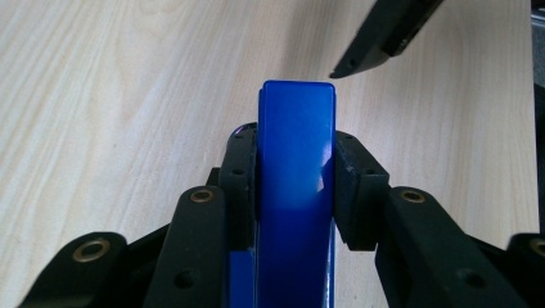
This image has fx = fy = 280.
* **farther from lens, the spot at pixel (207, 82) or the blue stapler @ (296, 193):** spot at pixel (207, 82)
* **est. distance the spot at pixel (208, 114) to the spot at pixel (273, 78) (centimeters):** 4.5
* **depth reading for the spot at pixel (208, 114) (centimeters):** 16.3
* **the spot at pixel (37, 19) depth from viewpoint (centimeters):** 17.6
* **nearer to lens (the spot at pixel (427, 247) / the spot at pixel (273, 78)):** spot at pixel (427, 247)
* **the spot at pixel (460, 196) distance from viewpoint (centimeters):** 15.7
